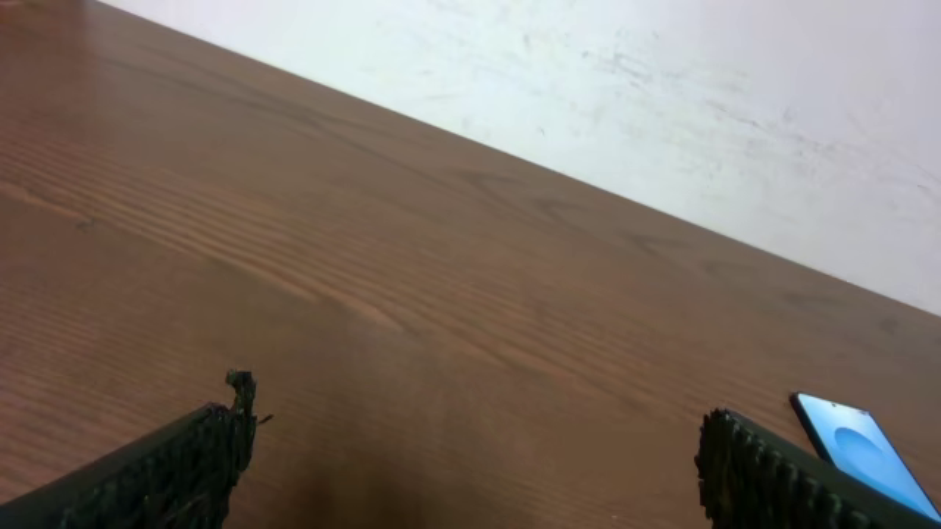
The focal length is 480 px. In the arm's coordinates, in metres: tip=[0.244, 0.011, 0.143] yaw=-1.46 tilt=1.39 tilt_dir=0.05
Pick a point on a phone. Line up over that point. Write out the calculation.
Phone: at (850, 443)
Spot straight below the gripper: below the image
Gap right in the image ≈ 0.351 m
Gap up in the image ≈ 0.150 m
Image right, in the arm's axes = (cos(yaw), sin(yaw)) = (cos(-1.46), sin(-1.46)) = (0.111, -0.994)
Image up, in the arm's axes = (-sin(yaw), cos(yaw)) = (0.994, 0.111)
Move = gap right · image right + gap up · image up = 0.351 · (0.111, -0.994) + 0.150 · (0.994, 0.111) = (0.188, -0.332) m
Target = tip + move = (0.244, 0.011) + (0.188, -0.332) = (0.432, -0.321) m
Length of the move = √(0.188² + (-0.332)²) = 0.382 m
Lined up to begin with (within 0.02 m)? 0.382 ≥ 0.02, so no
